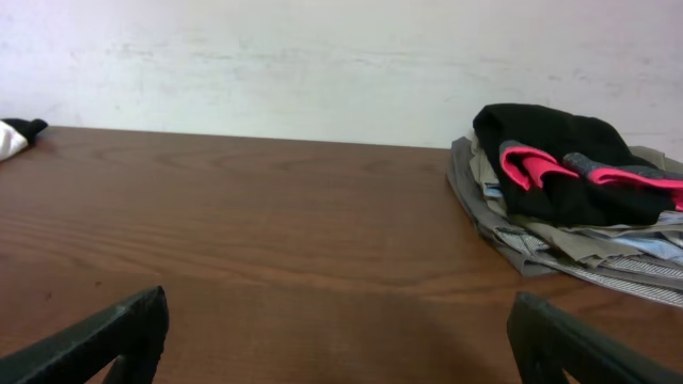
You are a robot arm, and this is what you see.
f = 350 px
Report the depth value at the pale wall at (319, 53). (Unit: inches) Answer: 21.5 inches.
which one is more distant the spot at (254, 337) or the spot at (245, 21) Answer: The spot at (245, 21).
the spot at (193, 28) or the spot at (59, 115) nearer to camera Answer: The spot at (193, 28).
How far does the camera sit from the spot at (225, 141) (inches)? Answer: 24.2 inches.
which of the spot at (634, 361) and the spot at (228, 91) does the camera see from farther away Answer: The spot at (228, 91).
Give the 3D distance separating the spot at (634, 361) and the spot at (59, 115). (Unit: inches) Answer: 33.6 inches.
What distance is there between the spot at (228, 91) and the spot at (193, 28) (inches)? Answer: 4.2 inches.
